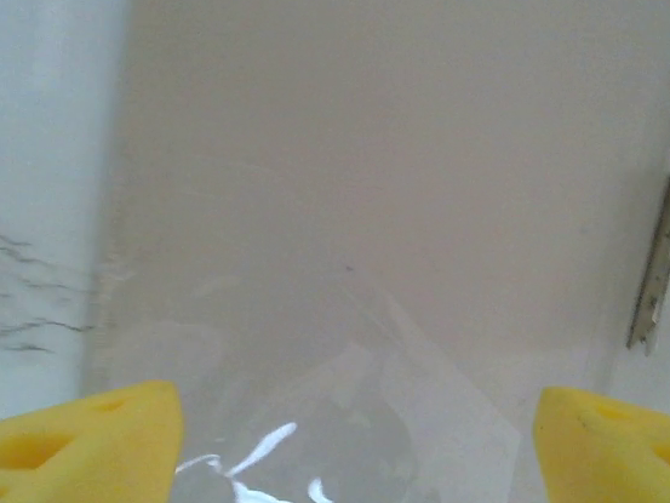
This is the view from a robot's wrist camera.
Depth to pixel <467, 19>, please.
[A] 15.1 in [B] 9.8 in [C] 6.3 in
C
I'd like the distance from the camera to pixel <148, 139>.
[A] 1.6 in [B] 4.6 in [C] 2.7 in
B
Pixel <280, 159> — depth?
[A] 5.4 in [B] 2.7 in
A
Please tell me the depth of pixel <69, 17> as seen from the camera.
[A] 4.2 in [B] 7.3 in
A
Is pixel <639, 428> set back farther from the camera than pixel <299, 245>?
[A] Yes [B] No
B
What's the distance from my viewpoint to pixel <433, 396>?
[A] 7.4 in [B] 4.8 in
A
need distance pixel <69, 17> to pixel <639, 428>
[A] 7.6 in [B] 5.3 in
B
So how far is pixel <148, 139> from pixel <433, 396>?
[A] 3.4 in [B] 5.5 in
B
